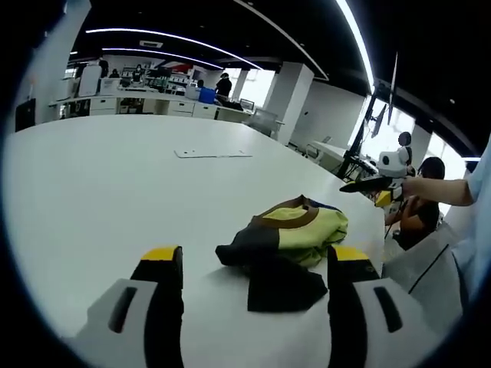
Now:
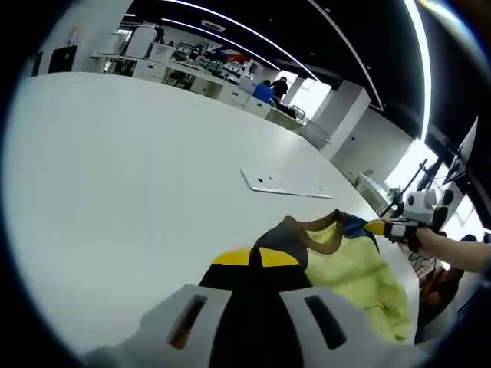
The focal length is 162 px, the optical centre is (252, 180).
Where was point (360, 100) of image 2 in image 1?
[303, 76]
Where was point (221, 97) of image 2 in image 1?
[169, 111]
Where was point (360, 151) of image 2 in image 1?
[316, 122]
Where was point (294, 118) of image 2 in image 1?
[241, 110]
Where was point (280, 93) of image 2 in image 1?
[226, 91]
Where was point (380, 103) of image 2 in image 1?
[323, 73]
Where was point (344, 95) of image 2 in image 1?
[287, 75]
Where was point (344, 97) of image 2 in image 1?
[288, 77]
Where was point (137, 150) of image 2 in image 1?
[116, 154]
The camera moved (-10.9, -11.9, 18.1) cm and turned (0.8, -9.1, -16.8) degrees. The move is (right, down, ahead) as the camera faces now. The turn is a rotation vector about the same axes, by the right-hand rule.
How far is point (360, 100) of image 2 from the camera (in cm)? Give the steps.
Match in image 1: (303, 76)
Lens distortion: too large to triangulate
Estimated depth ~ 311.4 cm
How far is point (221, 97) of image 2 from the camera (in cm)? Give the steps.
Match in image 1: (169, 111)
Lens distortion: too large to triangulate
Estimated depth ~ 187.8 cm
